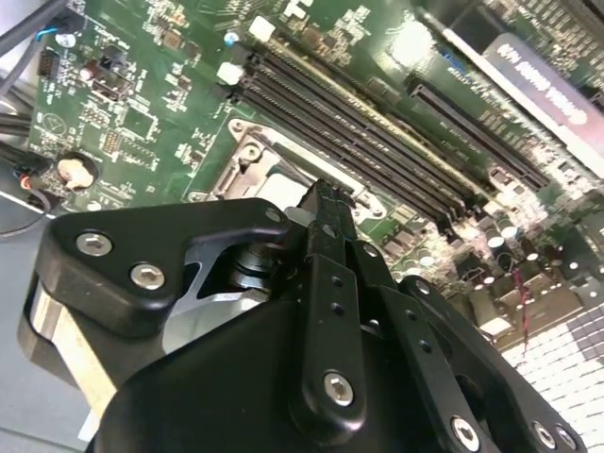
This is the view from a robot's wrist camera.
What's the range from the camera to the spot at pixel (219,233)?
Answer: approximately 9.2 cm
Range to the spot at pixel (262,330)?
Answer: approximately 7.6 cm
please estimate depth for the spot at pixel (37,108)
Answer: approximately 19.8 cm
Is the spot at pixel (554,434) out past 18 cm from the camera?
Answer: no
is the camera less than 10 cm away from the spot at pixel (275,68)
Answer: no
